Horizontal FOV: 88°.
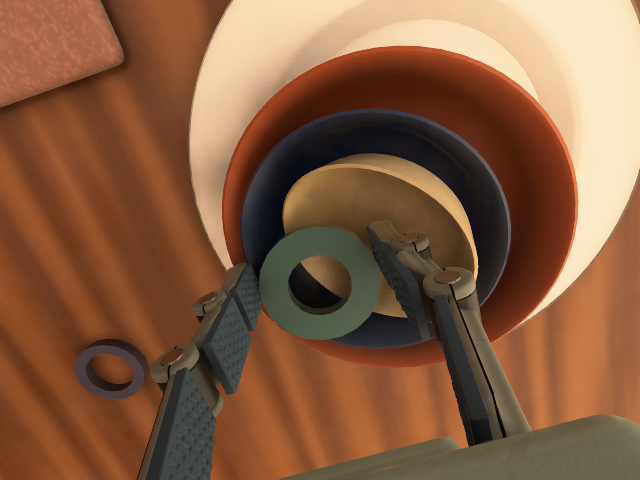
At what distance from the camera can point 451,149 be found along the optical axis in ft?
0.500

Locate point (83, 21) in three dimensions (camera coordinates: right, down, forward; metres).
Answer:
(-0.125, -0.115, 0.176)

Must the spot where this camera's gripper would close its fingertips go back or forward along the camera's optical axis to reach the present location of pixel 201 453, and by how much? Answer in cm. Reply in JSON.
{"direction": "back", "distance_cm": 7.5}

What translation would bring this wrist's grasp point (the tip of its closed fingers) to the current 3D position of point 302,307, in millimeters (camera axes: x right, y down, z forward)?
(-7, 20, 23)

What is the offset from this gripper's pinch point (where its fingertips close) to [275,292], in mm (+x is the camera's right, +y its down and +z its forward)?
(-22, 10, 16)

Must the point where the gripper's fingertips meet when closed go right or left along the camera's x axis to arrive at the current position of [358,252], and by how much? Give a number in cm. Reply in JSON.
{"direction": "right", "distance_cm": 2.4}

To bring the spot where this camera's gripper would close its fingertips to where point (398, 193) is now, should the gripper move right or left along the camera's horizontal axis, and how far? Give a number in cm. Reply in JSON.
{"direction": "right", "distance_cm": 4.4}

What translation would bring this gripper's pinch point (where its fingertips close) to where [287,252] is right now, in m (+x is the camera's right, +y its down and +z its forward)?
(-0.015, -0.012, 0.010)

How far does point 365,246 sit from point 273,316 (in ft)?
0.215

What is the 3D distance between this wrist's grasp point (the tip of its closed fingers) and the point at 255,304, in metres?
0.034

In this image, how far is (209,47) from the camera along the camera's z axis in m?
0.179

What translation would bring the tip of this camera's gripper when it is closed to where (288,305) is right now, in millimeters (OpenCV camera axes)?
(-15, 18, 18)

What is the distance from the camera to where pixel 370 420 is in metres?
0.294

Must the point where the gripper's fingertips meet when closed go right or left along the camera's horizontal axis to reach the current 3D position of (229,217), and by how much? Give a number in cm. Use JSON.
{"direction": "left", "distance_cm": 4.5}

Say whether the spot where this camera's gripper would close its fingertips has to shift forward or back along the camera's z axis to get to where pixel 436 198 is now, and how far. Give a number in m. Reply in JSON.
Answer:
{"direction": "back", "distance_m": 0.041}

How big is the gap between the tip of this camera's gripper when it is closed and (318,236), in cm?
2.2

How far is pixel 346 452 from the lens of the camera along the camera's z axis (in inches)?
12.03

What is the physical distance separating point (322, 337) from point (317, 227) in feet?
0.216

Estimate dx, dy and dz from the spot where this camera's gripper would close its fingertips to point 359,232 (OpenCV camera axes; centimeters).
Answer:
(2.7, -2.4, 3.5)

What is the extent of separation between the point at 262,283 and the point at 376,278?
0.207ft
